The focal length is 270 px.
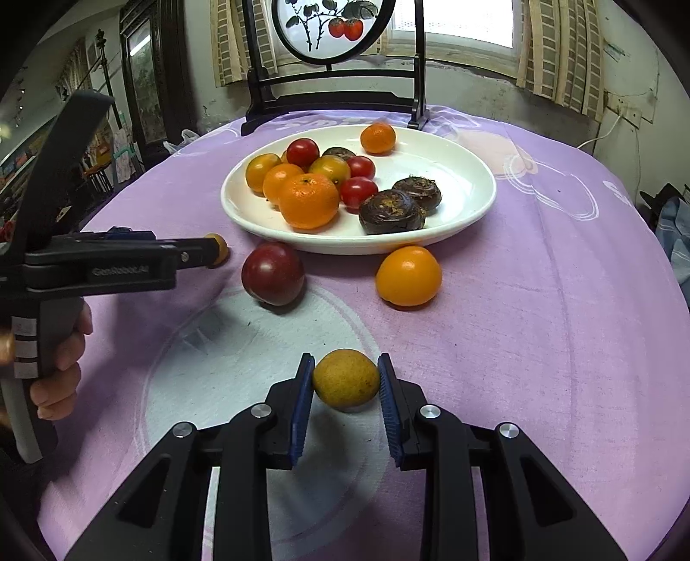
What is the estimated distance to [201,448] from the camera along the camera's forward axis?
62 mm

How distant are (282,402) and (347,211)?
168mm

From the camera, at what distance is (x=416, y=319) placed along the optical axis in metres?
0.153

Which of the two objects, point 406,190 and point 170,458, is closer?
point 170,458

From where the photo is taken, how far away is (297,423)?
76 millimetres

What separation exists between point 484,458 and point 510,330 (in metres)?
0.103

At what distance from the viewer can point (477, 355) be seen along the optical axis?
13.4 centimetres

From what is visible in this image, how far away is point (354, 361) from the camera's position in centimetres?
10.7

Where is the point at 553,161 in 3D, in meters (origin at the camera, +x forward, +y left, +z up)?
(0.290, -0.332, 0.213)

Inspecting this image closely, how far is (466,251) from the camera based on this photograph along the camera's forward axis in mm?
187

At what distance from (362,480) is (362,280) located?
120 mm

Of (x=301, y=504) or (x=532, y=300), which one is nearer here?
(x=301, y=504)

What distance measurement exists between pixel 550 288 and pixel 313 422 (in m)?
0.187

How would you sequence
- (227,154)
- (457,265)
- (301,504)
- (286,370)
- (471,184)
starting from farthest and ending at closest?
(227,154) > (471,184) > (457,265) > (286,370) > (301,504)

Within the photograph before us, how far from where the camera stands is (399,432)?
0.236 feet

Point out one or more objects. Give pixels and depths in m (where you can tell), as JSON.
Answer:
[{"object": "orange fruit", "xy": [408, 276], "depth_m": 0.142}, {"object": "small yellow-brown fruit", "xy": [346, 380], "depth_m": 0.103}, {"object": "dark red fruit", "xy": [272, 272], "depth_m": 0.144}, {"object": "round painted screen", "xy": [332, 30]}, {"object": "white plate", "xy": [469, 172], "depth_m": 0.229}, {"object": "purple tablecloth", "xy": [538, 302], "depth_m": 0.151}]

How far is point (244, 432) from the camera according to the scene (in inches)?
2.57

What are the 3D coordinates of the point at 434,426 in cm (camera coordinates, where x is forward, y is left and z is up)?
(6.9, -2.6, -3.9)
